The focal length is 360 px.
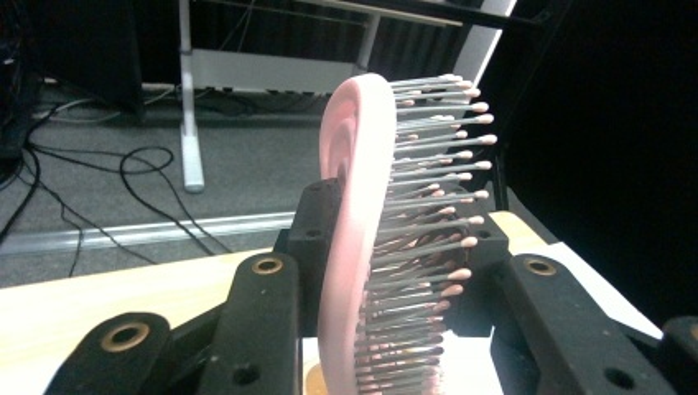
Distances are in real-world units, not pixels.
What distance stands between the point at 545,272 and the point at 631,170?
1.20m

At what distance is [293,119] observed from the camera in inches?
74.80

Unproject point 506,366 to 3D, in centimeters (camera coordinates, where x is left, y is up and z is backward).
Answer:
(-3.2, -3.5, -7.3)

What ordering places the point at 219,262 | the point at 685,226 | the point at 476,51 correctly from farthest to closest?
the point at 476,51 > the point at 685,226 > the point at 219,262

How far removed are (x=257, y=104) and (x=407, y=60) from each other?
957 mm

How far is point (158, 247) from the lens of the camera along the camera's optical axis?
1.10m

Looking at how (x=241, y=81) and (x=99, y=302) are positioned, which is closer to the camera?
(x=99, y=302)

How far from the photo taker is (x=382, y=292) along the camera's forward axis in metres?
0.08

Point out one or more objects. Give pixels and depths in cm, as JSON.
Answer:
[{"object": "brush", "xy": [354, 247], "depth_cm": 6.9}]

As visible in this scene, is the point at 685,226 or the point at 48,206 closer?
the point at 685,226

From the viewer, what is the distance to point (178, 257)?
3.586 feet

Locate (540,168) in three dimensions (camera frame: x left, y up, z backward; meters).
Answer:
(-0.697, 0.107, -1.295)

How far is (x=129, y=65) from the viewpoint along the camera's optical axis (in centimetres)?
128.2

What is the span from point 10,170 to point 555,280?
5.374 feet

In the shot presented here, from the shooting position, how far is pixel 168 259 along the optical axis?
107.8cm

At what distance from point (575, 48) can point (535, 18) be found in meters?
0.17

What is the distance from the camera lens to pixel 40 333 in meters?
0.30

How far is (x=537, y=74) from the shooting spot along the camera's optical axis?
1242 millimetres
